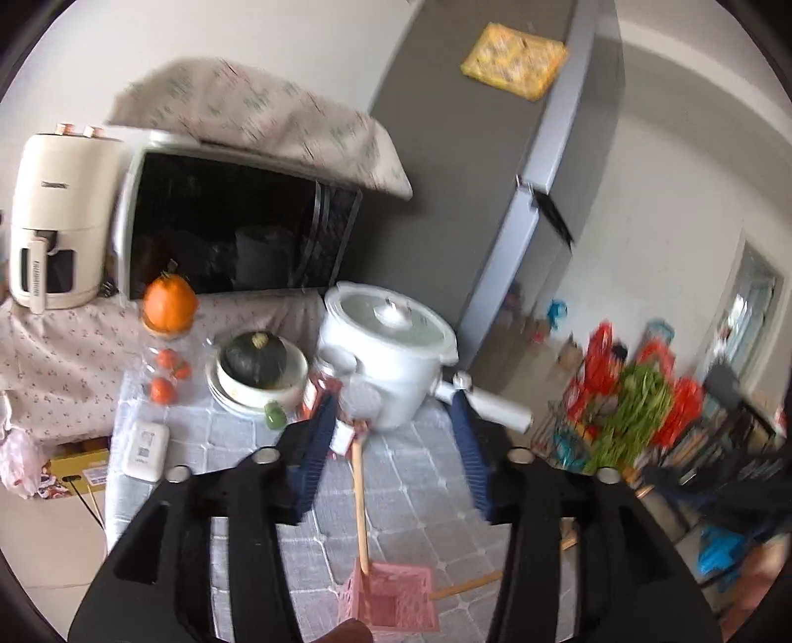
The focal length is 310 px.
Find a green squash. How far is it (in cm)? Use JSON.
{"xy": [254, 358], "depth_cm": 41.7}
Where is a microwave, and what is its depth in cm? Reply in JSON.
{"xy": [229, 219], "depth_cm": 43.0}
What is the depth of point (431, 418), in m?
0.593
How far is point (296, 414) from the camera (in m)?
0.455
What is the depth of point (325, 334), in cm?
48.0
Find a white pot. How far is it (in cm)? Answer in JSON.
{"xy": [400, 342], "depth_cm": 45.3}
